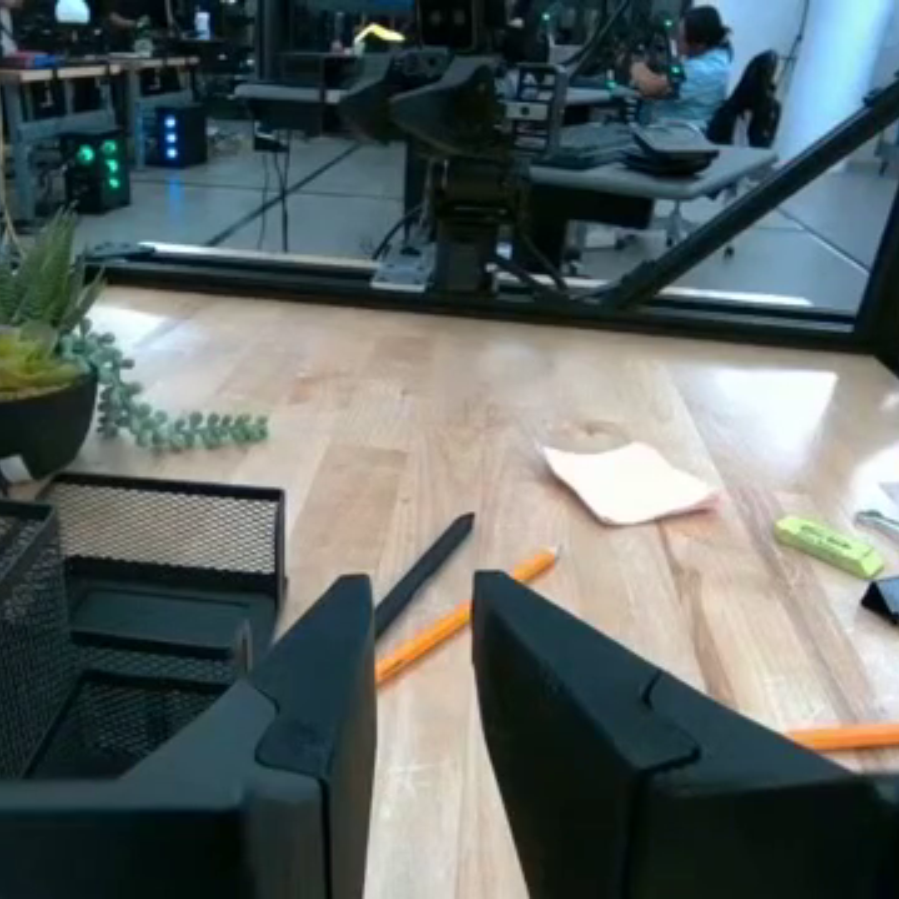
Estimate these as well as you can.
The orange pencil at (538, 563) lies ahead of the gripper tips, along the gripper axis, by 25 centimeters.
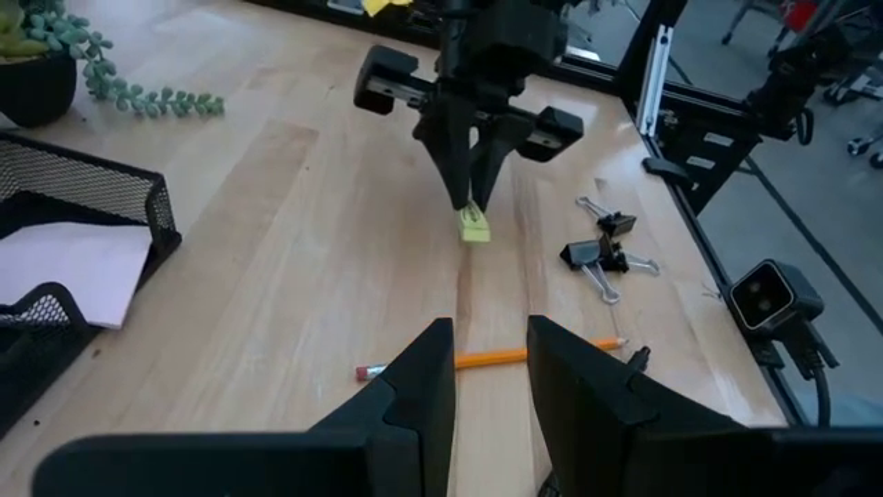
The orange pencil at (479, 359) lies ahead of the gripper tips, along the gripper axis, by 14 centimeters.
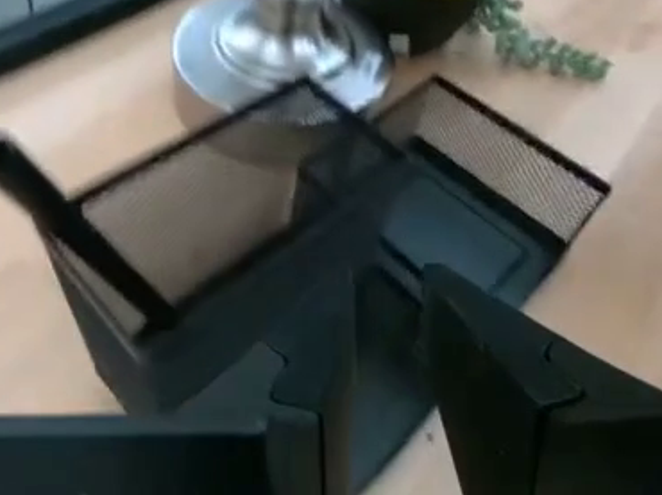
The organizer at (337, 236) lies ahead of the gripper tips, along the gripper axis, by 8 centimeters.
